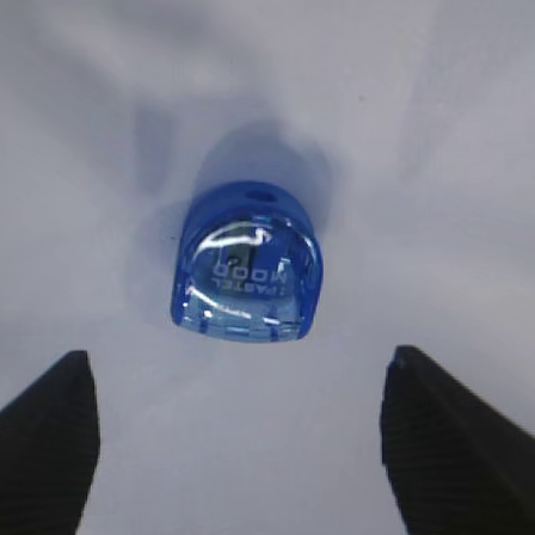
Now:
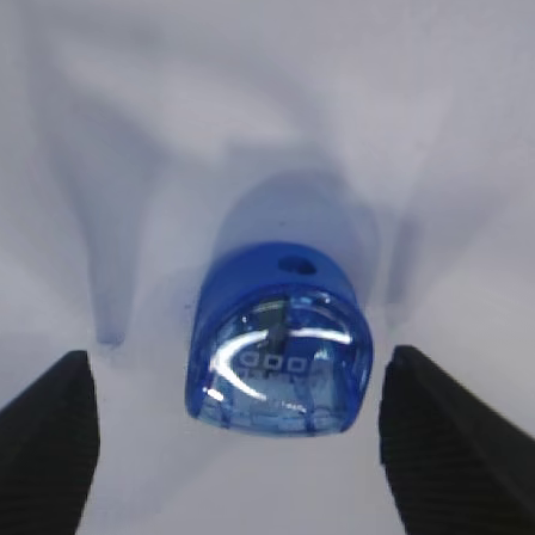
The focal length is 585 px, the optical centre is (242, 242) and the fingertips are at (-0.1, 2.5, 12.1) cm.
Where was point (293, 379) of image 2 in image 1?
[256, 287]
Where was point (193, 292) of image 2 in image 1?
[176, 225]
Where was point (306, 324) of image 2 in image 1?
[267, 241]
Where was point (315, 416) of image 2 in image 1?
[280, 328]
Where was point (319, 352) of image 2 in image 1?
[278, 266]
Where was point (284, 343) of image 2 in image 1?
[250, 259]
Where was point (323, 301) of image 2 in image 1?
[282, 223]
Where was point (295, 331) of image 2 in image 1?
[258, 247]
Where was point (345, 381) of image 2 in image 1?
[301, 291]
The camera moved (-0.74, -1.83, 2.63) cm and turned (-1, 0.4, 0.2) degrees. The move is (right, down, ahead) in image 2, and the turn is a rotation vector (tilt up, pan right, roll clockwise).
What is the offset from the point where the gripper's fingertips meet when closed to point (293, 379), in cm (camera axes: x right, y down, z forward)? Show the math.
Match in image 1: (256, 287)
Lens distortion: small
Without the rotation = (256, 287) rotated by (1, -0.4, -0.2) degrees = (252, 277)
Shift in y = 277 - 379 = -102 px
Pixels from centre = 277 - 242 = 35 px
Depth = (focal length × move down - pixels from centre × move ahead) / shift = (585 × (-1.83) - 35 × 2.63) / (-102) = (-1070.55 - 92.05) / (-102) = -1162.6 / (-102) = 11.4 cm
Right of the camera = (x - centre x) × depth / focal length = (293 - 242) × 11.4 / 585 = 1.0 cm
Down from the camera = (y - centre y) × depth / focal length = (379 - 242) × 11.4 / 585 = 2.7 cm
Offset = (right, down, depth) - fingertips = (1.0, 2.7, 11.4) - (-0.1, 2.5, 12.1) = (1.1, 0.2, -0.7) cm
Between the fingers? yes
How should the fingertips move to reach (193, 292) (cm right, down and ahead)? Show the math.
Match in image 1: (176, 225)
Lens distortion: small
Without the rotation = (176, 225) rotated by (1, -0.4, -0.2) degrees = (172, 215)
Shift in y = 215 - 292 = -77 px
Pixels from centre = 215 - 242 = -27 px
Depth = (focal length × move down - pixels from centre × move ahead) / shift = (585 × (-1.83) - (-27) × 2.63) / (-77) = (-1070.55 - (-71.01)) / (-77) = -999.54 / (-77) = 13.0 cm
Right of the camera = (x - centre x) × depth / focal length = (193 - 242) × 13.0 / 585 = -1.1 cm
Down from the camera = (y - centre y) × depth / focal length = (292 - 242) × 13.0 / 585 = 1.1 cm
Offset = (right, down, depth) - fingertips = (-1.1, 1.1, 13.0) - (-0.1, 2.5, 12.1) = (-1.0, -1.4, 0.9) cm
Between the fingers? maybe
